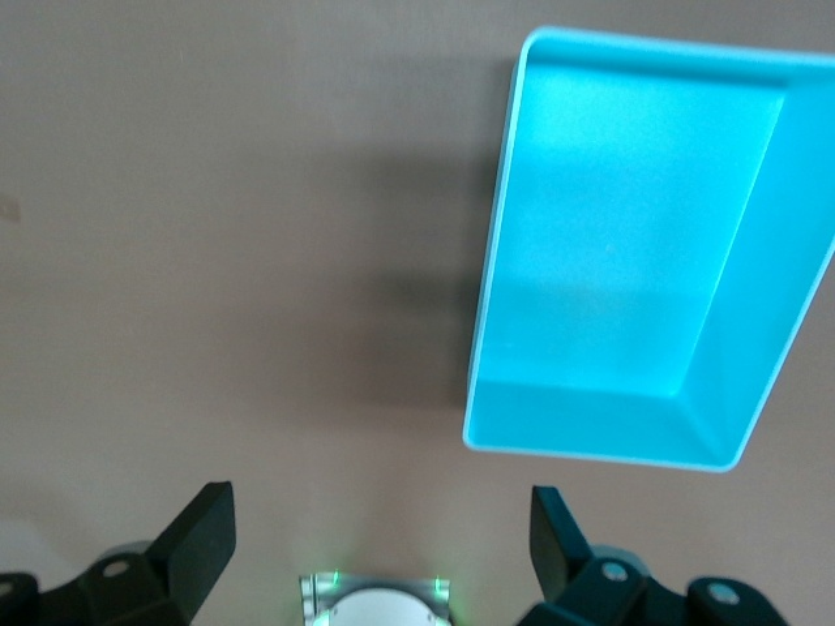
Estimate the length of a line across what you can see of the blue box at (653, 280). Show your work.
Physical size: about 32.7 cm
Endpoints: (636, 462), (677, 43)
Size in pixels = sqrt((677 - 636)^2 + (462 - 43)^2) = 421 px
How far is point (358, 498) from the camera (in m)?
0.60
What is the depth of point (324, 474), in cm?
58.5
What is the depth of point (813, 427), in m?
0.54
